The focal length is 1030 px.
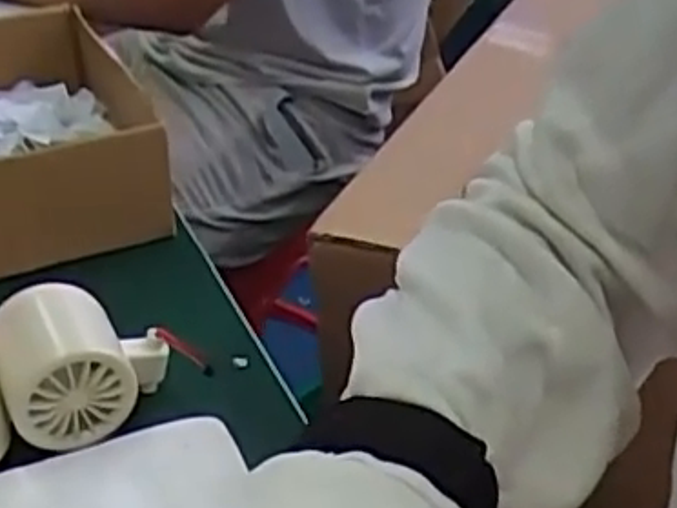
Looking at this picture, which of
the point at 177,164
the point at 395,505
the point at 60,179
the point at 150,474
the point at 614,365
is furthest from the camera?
the point at 177,164

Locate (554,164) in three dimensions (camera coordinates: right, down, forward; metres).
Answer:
(0.075, -0.031, 0.370)

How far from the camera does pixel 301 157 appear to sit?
1.055m

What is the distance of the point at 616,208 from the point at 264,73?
70.0 centimetres

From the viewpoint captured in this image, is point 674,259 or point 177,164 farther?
point 177,164

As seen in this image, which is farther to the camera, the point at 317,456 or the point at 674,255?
the point at 674,255

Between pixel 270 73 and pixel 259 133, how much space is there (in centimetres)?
6.3

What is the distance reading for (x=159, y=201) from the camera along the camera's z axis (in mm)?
566

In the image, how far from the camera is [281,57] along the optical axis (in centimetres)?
101.8

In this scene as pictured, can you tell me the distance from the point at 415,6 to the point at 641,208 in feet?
2.434

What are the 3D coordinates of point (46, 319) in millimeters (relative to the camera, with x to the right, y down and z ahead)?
(-125, 28, 432)

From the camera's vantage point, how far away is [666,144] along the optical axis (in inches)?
12.83

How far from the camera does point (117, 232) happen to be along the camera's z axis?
56.0 centimetres

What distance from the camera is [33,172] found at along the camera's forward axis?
20.27 inches

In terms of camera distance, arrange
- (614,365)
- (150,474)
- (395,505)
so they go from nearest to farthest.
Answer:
(395,505) → (614,365) → (150,474)

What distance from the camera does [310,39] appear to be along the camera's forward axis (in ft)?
3.344

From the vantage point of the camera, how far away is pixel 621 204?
0.359 metres

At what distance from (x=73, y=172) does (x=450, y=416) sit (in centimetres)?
29.0

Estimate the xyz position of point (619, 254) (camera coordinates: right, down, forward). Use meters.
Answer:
(0.096, 0.000, 0.364)

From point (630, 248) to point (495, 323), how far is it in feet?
0.186

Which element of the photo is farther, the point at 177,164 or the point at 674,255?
the point at 177,164

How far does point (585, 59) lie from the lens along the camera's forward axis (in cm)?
36.7

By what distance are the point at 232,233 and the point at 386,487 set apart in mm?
769
